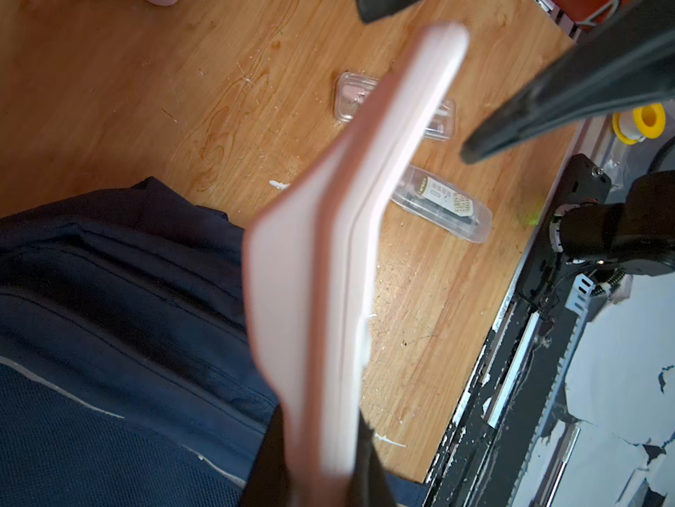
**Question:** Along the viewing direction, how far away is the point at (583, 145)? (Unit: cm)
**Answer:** 44.9 cm

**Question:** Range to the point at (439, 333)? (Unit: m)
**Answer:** 0.381 m

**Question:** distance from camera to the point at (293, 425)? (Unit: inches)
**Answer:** 2.6 in

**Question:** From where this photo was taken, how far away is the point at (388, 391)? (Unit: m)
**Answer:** 0.361 m

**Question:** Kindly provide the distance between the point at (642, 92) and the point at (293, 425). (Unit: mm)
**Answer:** 116 mm

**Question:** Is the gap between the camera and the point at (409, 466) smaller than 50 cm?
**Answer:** yes

